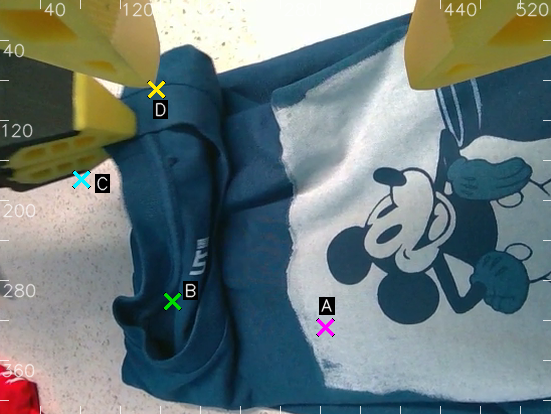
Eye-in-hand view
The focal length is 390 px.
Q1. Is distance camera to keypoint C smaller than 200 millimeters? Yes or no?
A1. no

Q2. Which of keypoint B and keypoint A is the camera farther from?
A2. keypoint B

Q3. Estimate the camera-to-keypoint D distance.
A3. 217 millimeters

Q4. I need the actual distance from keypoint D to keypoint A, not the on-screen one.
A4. 157 millimeters

